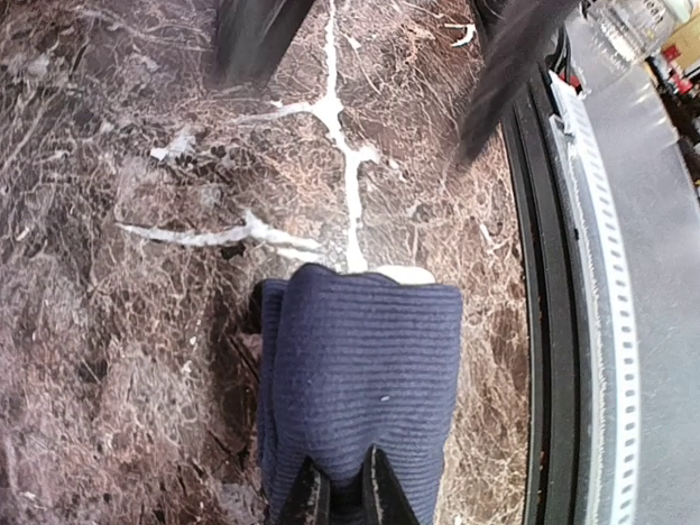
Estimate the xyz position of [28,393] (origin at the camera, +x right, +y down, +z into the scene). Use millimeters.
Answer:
(-97, 40, 84)

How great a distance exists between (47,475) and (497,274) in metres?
0.198

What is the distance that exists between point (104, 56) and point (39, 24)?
0.048 meters

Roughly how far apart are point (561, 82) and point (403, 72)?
19.9 centimetres

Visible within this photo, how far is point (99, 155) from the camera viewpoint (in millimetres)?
114

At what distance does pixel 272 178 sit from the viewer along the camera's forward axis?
0.141m

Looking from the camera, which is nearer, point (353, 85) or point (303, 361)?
point (303, 361)

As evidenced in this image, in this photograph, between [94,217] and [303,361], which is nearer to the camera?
[303,361]

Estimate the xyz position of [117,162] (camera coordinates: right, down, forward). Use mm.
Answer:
(-83, -36, 117)

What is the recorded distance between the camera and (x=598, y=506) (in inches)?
6.36

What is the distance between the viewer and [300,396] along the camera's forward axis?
81 millimetres

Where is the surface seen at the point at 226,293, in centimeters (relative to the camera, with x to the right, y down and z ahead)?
(-4.0, 1.0, 12.1)

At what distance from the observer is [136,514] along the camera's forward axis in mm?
87

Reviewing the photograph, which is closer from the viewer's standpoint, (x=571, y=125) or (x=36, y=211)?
(x=36, y=211)

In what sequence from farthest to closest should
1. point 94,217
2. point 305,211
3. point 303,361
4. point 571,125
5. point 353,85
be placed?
1. point 571,125
2. point 353,85
3. point 305,211
4. point 94,217
5. point 303,361

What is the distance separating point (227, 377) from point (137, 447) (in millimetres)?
37

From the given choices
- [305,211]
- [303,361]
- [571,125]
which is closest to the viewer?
[303,361]

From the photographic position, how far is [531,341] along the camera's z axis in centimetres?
17.4

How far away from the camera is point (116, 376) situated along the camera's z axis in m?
0.098

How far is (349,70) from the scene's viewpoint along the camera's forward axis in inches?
6.96

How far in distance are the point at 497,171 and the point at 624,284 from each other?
13.5cm

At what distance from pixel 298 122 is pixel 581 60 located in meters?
0.394

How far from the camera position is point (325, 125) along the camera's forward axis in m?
0.159
